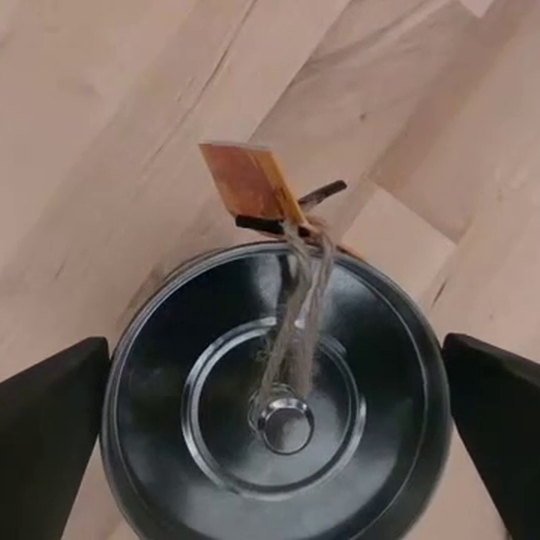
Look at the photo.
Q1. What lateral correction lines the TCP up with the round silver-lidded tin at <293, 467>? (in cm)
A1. 0.2 cm to the right

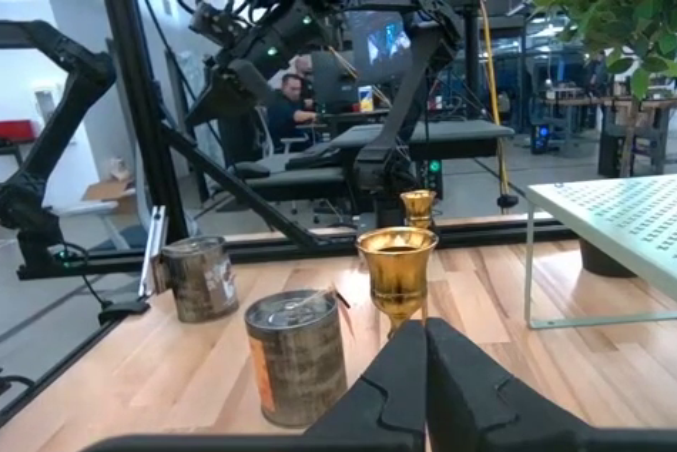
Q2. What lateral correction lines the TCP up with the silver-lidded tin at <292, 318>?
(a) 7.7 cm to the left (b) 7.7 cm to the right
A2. a

